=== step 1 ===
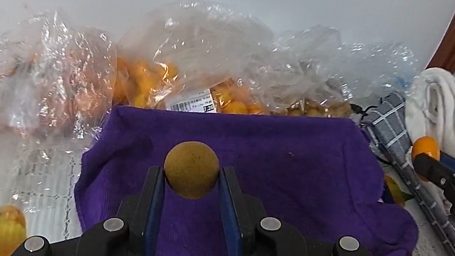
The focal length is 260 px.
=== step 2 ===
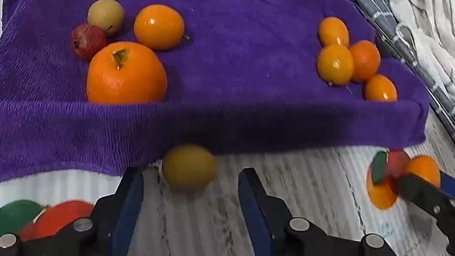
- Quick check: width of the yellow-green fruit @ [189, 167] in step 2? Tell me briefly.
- Best guess: 0.026 metres.
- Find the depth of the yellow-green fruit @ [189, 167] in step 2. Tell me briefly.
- About 0.114 metres from the camera.
